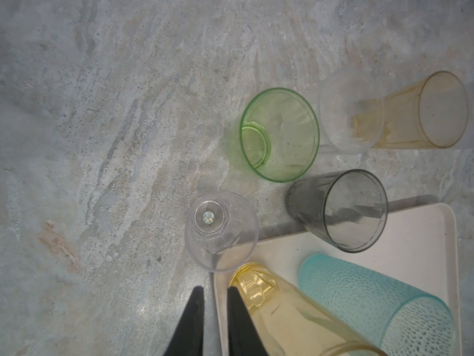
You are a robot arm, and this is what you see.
What is the projected distance from the fingertips to the tray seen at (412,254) along the approach direction? -> 15.7 cm.
the depth at the pale blue tumbler? -> 14.6 cm.
In the hand cam, gripper up or down to aim squarely at the pale blue tumbler? -> Down.
Tell me the sideways distance I'd have to cover to line up with the pale blue tumbler. -> Right by 13.6 cm.
left or right to line up w/ the tray? -> Right.
